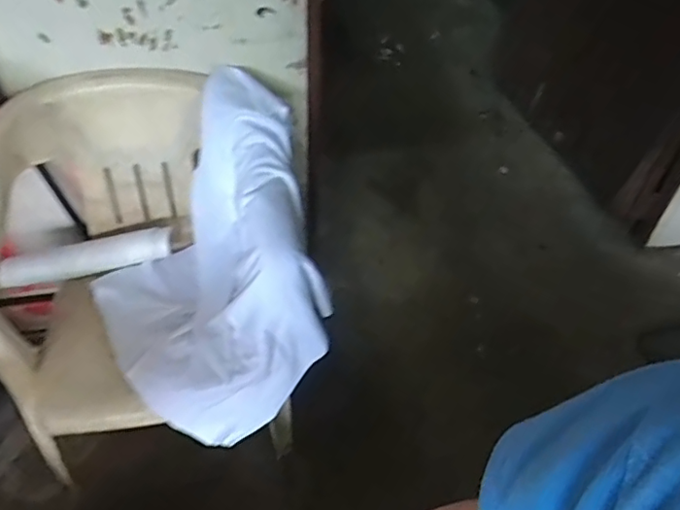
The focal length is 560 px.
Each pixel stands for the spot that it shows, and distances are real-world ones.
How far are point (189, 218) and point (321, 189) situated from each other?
2.310 ft

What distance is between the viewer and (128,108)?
1064mm

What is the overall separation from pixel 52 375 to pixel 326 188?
105.2 cm

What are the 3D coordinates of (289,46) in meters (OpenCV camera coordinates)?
(-0.100, -0.418, 1.105)

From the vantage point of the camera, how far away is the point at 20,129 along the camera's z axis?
1036 mm

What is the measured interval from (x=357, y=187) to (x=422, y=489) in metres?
0.964

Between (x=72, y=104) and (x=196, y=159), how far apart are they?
9.89 inches

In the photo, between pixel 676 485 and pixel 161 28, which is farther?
pixel 161 28

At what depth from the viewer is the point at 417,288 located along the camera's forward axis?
1.722 m

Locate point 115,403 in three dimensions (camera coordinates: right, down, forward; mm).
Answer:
(-406, 268, 1002)

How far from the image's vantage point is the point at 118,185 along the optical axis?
3.806ft

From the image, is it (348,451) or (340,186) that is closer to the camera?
(348,451)

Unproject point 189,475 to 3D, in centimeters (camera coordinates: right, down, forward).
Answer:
(-34.8, 51.1, 129.4)

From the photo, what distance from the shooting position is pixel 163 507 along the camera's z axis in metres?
1.246

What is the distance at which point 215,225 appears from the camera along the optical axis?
117.6 centimetres

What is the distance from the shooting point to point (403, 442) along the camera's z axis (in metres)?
1.468

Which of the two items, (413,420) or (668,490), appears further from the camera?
(413,420)

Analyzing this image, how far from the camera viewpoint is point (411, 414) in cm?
148.8

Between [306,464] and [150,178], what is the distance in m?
0.791

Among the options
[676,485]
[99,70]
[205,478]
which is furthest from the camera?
[205,478]

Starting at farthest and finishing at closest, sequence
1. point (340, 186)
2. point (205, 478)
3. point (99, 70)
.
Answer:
point (340, 186) → point (205, 478) → point (99, 70)

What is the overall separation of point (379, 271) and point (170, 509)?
871 millimetres

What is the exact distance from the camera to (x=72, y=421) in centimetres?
97.4
